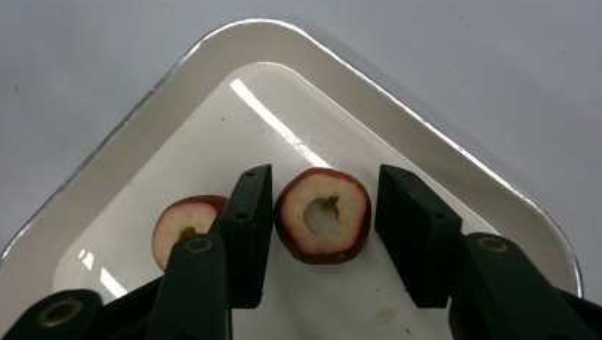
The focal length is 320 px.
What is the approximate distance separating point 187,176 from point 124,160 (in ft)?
0.08

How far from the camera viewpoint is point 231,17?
0.14 m

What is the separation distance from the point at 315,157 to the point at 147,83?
82 mm

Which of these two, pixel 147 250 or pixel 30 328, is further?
pixel 147 250

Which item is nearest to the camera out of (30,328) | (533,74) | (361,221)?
(30,328)

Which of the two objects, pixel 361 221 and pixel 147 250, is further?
pixel 147 250

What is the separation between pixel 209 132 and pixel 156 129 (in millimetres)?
20

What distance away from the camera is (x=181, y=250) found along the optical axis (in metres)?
0.07

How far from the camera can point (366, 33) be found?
0.433 ft

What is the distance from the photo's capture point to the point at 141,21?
5.73 inches

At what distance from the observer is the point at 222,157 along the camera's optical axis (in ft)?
0.41

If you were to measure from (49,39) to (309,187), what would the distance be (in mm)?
147

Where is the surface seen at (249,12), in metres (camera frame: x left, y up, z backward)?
(0.023, 0.069, -0.140)

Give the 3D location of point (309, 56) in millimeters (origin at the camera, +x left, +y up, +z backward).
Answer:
(-3, 42, -119)

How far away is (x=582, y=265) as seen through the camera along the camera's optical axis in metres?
0.11

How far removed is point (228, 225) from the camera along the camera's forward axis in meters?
0.07

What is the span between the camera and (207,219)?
99 millimetres

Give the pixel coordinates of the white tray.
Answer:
[460, 148]
